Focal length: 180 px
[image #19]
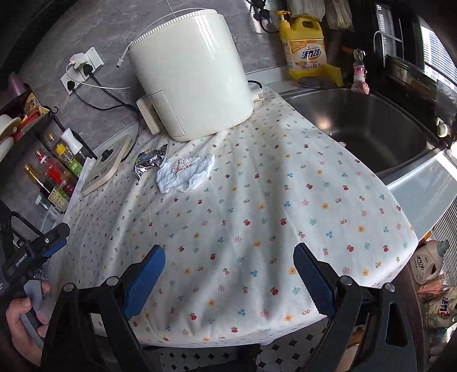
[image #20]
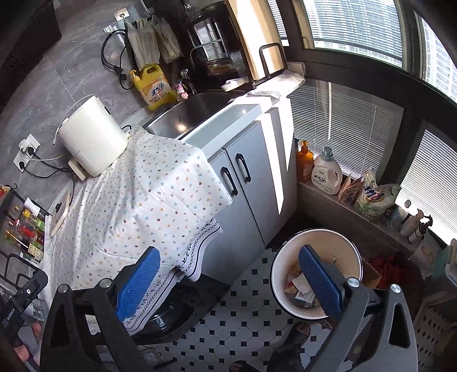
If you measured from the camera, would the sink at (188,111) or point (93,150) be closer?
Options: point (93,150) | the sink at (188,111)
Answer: point (93,150)
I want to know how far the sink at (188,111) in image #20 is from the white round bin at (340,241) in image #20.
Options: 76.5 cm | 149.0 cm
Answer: 76.5 cm
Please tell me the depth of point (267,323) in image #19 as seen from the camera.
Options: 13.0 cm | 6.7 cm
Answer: 13.0 cm
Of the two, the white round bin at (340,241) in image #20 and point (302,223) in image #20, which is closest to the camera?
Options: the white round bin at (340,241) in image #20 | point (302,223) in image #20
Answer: the white round bin at (340,241) in image #20
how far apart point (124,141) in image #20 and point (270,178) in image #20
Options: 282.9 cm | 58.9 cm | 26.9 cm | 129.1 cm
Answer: 58.9 cm
